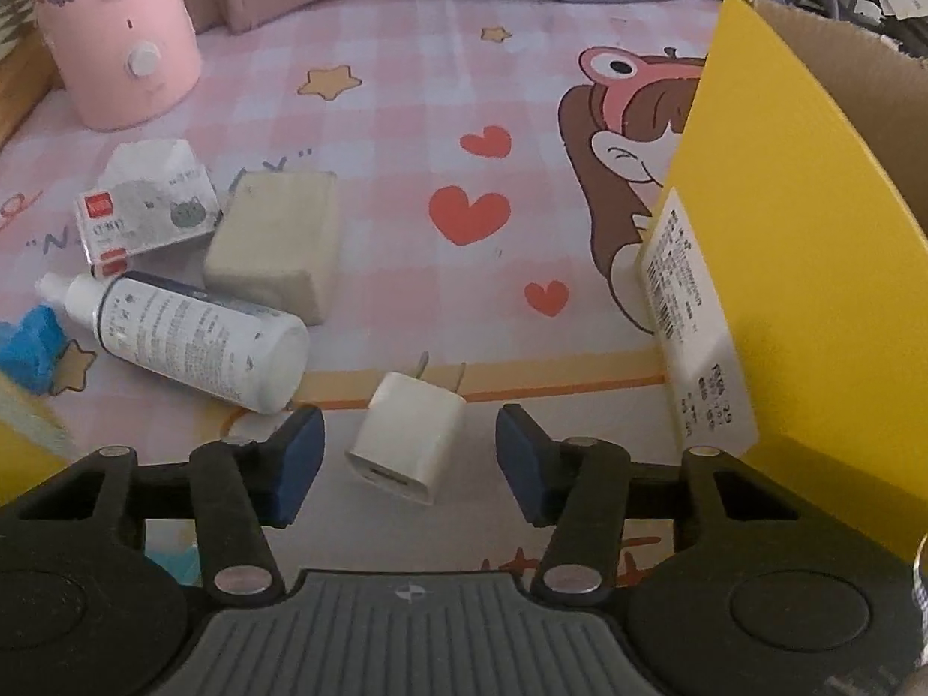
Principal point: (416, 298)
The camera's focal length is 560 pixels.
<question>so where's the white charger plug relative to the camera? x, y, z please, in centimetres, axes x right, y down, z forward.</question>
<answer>(0.1, 4.3, 15.1)</answer>
